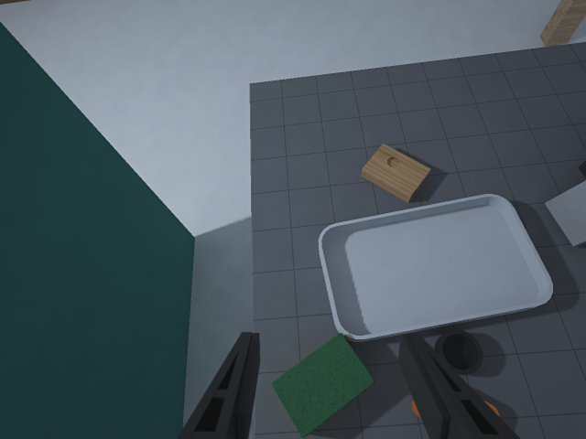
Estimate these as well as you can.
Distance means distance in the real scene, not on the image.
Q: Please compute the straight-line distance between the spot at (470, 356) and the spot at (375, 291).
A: 11.5 centimeters.
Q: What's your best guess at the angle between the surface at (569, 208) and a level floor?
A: 58 deg.
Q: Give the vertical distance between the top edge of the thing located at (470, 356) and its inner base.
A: 1.6 centimeters.
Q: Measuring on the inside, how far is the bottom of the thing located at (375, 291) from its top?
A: 2.0 centimeters.
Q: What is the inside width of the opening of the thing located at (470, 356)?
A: 3.5 centimeters.
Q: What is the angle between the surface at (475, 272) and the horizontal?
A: 0 deg.
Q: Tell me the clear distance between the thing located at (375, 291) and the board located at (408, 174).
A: 2.0 centimeters.
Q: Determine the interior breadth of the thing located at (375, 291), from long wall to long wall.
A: 12.8 centimeters.
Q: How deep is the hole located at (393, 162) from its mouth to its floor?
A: 0.4 centimeters.
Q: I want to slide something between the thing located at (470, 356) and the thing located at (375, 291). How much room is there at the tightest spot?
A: 0.7 centimeters.
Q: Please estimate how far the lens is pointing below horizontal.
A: 64 deg.
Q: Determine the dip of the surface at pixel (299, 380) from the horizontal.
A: 0 deg.
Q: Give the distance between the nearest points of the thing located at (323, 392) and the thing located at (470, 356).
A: 7.2 centimeters.
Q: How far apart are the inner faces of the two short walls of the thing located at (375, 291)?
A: 22.6 centimeters.
